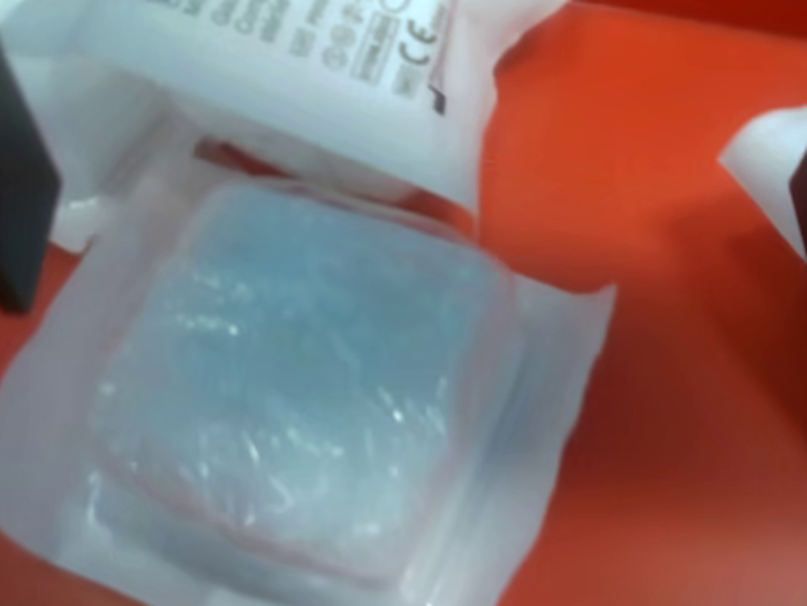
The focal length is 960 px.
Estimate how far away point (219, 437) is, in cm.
12.3
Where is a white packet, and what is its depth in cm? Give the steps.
Position in the image: (103, 481)
Opposite edges: (61, 293), (538, 530)
Size in pixels = √((538 - 61)² + (530 - 293)²) = 533 px
True size ≈ 8.3 cm
Depth = focal length · true size / size in pixels = 960 · 8.3 / 533 = 14.9 cm
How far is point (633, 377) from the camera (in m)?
0.15
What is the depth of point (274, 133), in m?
0.15
